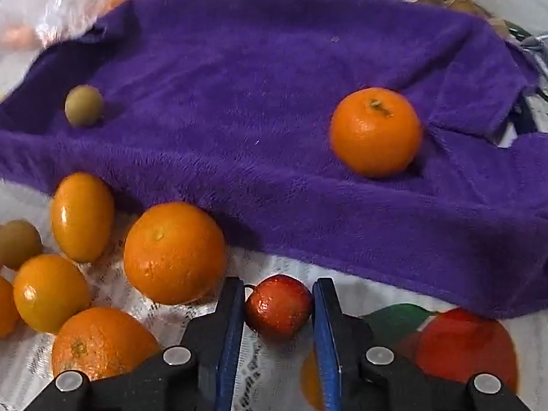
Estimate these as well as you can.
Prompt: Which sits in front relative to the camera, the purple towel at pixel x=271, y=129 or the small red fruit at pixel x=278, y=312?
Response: The small red fruit.

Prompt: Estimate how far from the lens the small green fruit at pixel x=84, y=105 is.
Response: ~0.197 metres.

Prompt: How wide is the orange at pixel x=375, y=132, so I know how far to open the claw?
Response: ~0.041 metres.

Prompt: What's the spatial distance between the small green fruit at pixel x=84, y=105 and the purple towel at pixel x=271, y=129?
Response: ~0.122 metres.

